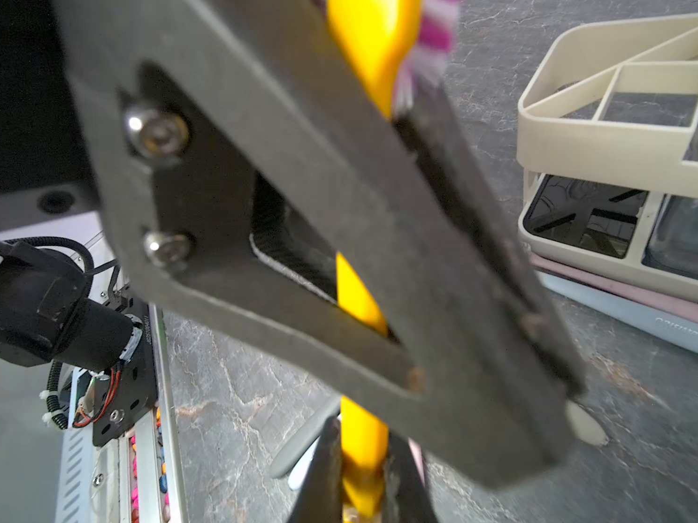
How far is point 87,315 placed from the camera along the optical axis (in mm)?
335

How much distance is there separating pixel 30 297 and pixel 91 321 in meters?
0.065

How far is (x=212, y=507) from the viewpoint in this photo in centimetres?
24.7

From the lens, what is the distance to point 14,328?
26.9 centimetres

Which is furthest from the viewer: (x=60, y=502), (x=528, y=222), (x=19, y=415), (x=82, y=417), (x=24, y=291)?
(x=19, y=415)

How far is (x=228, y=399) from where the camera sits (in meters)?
0.292

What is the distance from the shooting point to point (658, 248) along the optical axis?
0.621ft

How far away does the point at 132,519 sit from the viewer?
0.275 metres

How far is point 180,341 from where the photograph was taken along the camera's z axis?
0.361 metres

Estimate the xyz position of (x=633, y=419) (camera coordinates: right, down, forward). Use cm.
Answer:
(15.8, 8.1, 17.1)

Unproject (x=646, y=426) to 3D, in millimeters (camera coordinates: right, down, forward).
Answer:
(161, 84, 167)

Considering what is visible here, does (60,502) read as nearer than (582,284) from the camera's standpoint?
No

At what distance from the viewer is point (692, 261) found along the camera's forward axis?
0.589 ft

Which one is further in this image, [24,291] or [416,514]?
[24,291]

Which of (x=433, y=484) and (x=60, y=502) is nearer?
(x=433, y=484)

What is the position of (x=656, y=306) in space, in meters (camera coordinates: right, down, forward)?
(0.187, 0.026, 0.186)

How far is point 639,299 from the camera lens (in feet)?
0.629

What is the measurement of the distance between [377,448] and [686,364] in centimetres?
20.9

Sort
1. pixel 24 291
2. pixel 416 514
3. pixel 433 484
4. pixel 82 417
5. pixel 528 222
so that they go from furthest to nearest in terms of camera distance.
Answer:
pixel 82 417
pixel 24 291
pixel 528 222
pixel 433 484
pixel 416 514

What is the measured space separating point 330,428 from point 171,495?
0.883 ft

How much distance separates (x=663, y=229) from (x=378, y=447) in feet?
0.769

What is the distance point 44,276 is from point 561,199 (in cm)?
44.4

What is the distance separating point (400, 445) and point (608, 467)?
164mm
